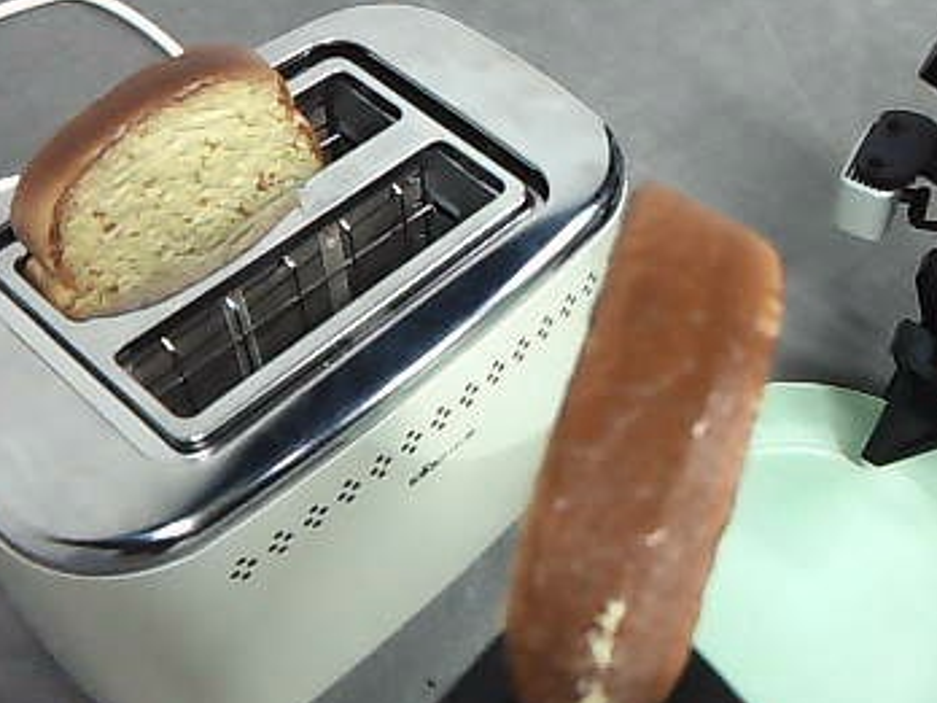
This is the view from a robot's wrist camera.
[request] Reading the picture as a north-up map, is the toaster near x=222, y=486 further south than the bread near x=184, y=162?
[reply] Yes.
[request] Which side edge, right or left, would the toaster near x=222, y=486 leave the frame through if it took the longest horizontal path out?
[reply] Right.
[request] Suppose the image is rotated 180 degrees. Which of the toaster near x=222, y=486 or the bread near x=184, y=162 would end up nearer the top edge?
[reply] The toaster.
